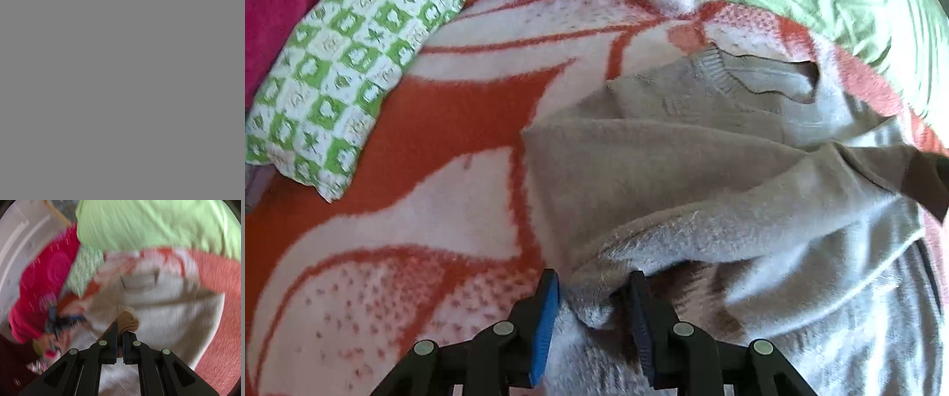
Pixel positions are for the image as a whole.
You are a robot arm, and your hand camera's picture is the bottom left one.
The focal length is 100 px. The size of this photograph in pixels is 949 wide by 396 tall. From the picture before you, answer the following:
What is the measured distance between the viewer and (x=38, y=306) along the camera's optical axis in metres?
0.533

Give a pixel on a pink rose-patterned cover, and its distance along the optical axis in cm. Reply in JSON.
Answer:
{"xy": [46, 284], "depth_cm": 53.0}

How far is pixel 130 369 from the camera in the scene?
0.590 ft

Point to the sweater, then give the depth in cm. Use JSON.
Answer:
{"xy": [166, 306], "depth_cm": 19.3}

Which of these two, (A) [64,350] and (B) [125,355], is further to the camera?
(A) [64,350]

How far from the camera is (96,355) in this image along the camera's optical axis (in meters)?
0.061

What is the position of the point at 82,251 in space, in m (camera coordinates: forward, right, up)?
(0.585, -0.268, 0.334)

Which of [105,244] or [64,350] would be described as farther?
[105,244]

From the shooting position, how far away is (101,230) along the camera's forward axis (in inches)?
12.51

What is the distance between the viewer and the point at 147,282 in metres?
0.266

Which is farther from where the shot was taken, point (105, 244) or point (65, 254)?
point (65, 254)

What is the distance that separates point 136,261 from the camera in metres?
0.360

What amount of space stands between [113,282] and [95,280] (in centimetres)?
18.2

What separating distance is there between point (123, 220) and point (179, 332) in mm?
322

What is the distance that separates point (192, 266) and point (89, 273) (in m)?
0.571

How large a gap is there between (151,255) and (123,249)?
15.1cm

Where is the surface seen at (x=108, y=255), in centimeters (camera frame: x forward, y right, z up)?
(52.1, -6.7, 24.8)

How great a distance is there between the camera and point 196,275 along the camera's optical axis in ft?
0.565

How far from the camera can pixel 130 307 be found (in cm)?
25.7
